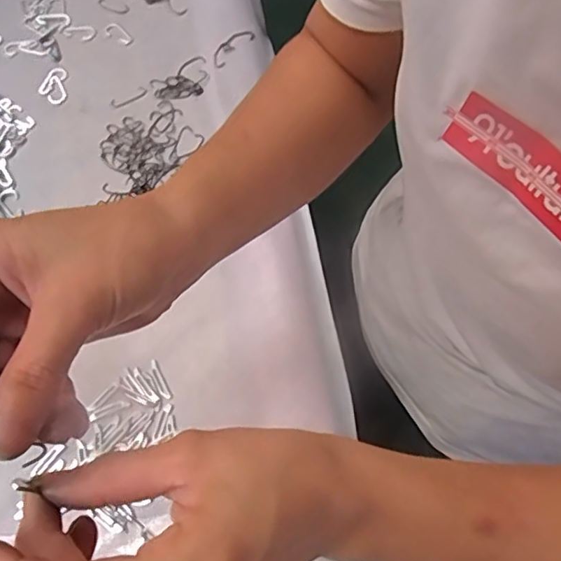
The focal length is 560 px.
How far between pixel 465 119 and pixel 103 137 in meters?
0.395

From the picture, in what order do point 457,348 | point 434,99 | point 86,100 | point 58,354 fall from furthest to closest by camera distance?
point 86,100 → point 457,348 → point 434,99 → point 58,354

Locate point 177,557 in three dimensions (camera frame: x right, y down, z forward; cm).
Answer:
(-3.1, 8.4, 16.7)

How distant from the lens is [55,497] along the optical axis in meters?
0.197

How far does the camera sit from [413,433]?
1.830 ft

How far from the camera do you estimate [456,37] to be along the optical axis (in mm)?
223

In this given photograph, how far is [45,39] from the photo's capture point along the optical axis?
58.5cm

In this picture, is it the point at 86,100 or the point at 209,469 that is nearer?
the point at 209,469

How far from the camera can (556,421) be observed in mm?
402

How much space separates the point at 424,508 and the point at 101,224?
0.166 m

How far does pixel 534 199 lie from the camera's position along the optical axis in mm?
228

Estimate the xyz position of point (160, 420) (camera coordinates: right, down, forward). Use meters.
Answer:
(-0.093, 0.109, 0.429)

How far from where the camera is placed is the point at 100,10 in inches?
23.92

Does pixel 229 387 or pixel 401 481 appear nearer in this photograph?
pixel 401 481

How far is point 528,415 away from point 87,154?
1.451 feet

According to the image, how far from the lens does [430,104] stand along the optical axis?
9.54 inches

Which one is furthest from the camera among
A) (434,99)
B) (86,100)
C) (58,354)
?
(86,100)

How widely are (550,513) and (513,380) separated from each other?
0.168 metres

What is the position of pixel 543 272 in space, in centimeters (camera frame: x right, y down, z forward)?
(10.8, -0.3, 23.4)

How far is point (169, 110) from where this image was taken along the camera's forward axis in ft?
1.812

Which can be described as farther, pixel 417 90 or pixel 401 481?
pixel 417 90

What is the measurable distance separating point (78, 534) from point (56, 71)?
0.506 m

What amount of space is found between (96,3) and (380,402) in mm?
535
